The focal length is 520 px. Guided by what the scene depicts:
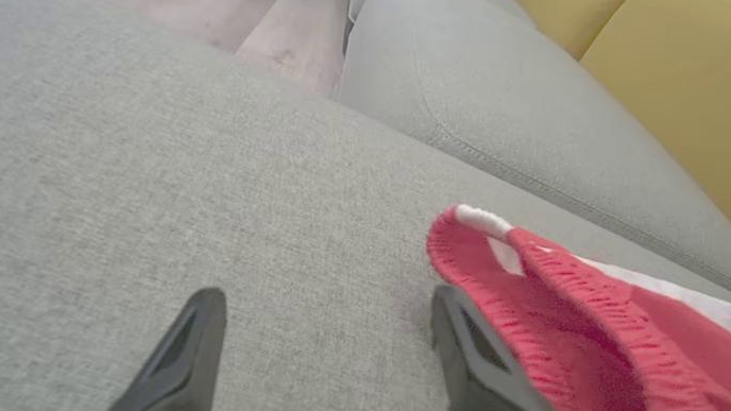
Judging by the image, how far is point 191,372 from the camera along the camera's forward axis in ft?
0.256

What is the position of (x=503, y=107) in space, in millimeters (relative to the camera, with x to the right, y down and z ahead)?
(156, -111, 625)

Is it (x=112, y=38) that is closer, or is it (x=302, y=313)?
(x=302, y=313)

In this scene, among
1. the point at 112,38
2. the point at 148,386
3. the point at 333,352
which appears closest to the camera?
the point at 148,386

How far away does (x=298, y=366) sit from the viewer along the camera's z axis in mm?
149

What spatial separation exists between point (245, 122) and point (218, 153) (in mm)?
40

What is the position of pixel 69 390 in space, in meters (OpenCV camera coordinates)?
(-0.070, 0.043, 0.114)

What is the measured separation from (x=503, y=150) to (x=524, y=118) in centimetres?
8.4

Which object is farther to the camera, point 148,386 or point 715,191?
point 715,191

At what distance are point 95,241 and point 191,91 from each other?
0.127 m

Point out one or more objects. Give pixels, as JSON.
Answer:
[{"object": "garment", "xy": [708, 410]}]

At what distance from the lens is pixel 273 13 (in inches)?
68.20

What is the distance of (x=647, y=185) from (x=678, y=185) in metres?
0.117

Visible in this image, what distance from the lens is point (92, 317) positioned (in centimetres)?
13.1

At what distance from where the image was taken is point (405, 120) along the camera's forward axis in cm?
60.4

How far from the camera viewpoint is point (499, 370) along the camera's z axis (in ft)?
0.275

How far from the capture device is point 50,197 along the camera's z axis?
157 millimetres

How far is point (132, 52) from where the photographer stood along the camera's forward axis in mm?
267
